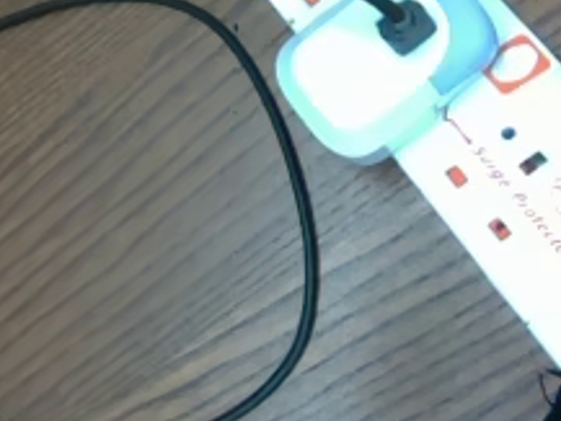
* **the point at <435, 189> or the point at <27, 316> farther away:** The point at <27, 316>
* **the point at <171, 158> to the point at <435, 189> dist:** 4.4 inches
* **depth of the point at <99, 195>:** 14.4 inches
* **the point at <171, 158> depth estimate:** 14.1 inches
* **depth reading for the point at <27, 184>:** 14.7 inches
